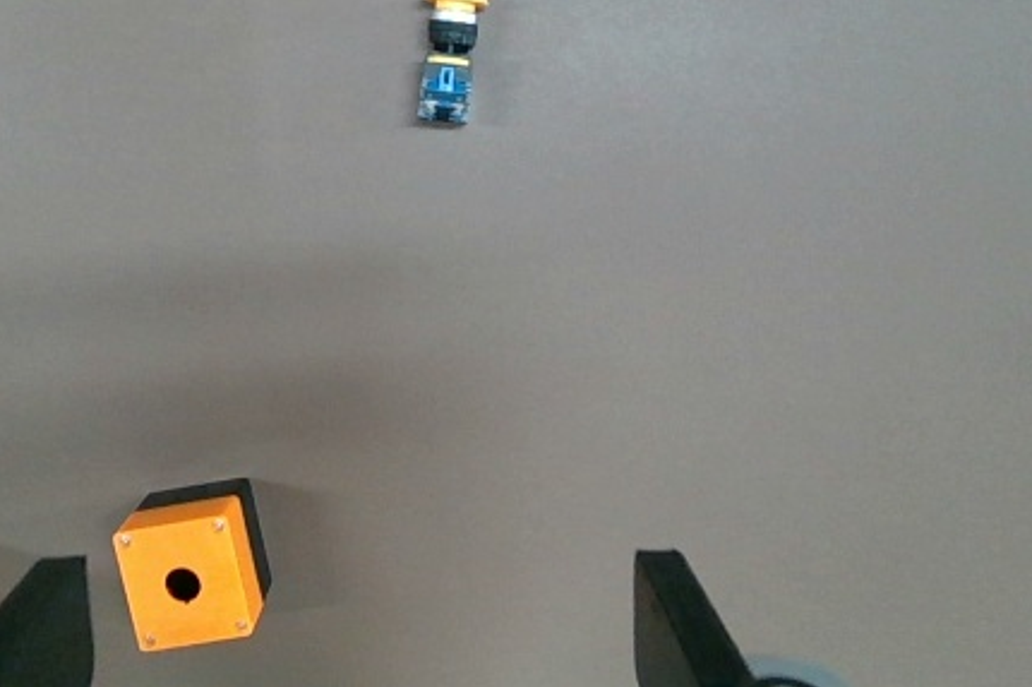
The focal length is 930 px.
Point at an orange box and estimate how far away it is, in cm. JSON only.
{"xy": [190, 553], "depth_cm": 55.3}
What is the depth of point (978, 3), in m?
0.558
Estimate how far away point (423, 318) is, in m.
0.593
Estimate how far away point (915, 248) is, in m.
0.576
